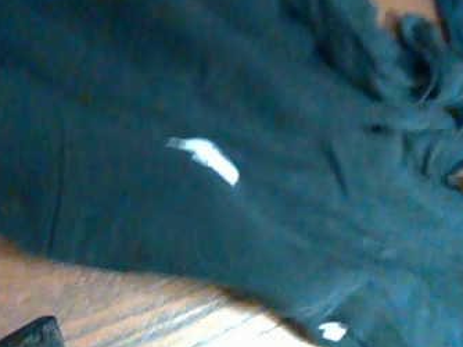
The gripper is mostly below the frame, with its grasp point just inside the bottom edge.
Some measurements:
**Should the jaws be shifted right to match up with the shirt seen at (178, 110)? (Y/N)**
N

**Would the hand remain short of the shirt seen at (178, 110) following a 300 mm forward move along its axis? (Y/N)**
N

